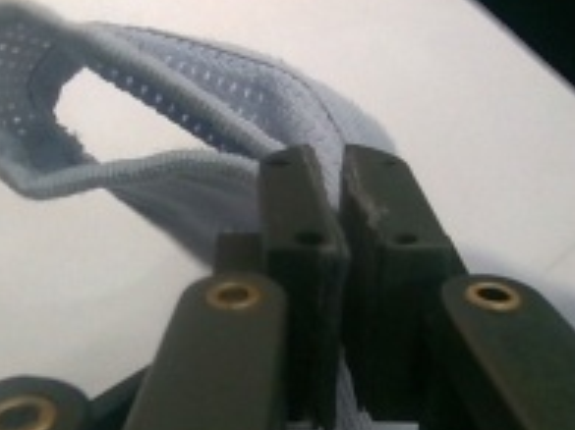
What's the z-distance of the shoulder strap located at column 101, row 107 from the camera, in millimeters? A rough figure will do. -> 313 millimeters
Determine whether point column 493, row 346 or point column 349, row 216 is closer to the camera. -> point column 493, row 346
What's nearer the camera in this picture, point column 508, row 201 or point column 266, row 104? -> point column 266, row 104
